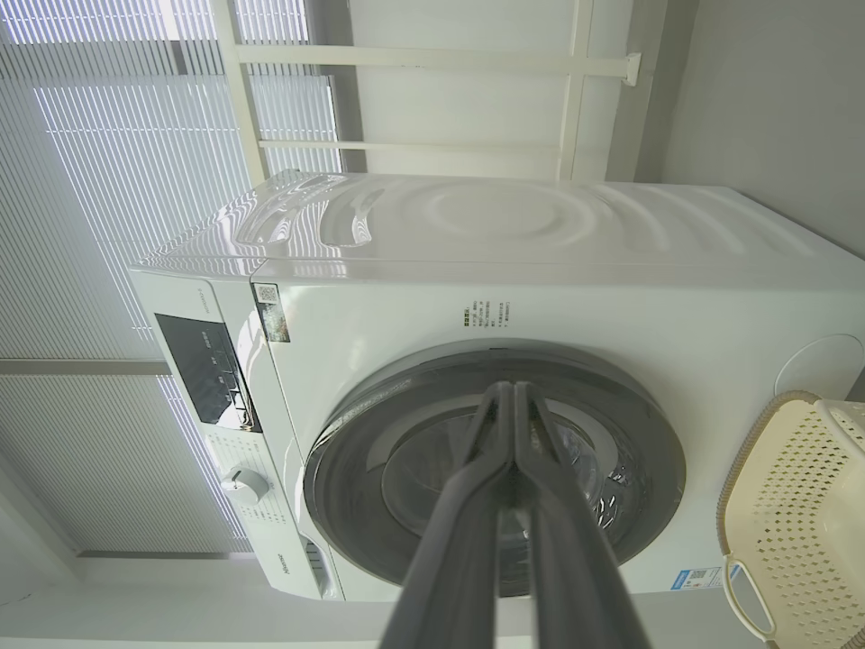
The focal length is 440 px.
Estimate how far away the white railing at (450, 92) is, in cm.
109.9
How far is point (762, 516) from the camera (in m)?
0.61
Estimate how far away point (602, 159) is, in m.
1.33
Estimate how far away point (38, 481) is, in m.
1.89
